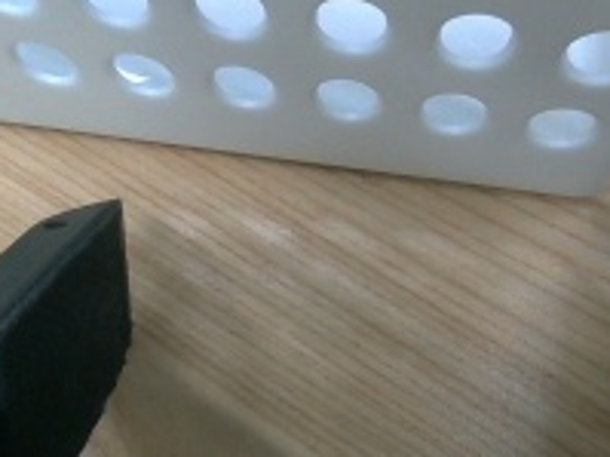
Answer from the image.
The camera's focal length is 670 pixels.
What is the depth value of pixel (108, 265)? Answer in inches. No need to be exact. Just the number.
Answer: 3
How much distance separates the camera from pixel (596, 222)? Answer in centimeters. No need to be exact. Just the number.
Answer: 11
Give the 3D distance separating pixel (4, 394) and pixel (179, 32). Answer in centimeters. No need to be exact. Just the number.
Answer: 5
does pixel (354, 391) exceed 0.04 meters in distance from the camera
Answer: yes
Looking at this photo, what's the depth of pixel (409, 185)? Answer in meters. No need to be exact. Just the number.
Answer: 0.12
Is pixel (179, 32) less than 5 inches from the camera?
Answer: yes
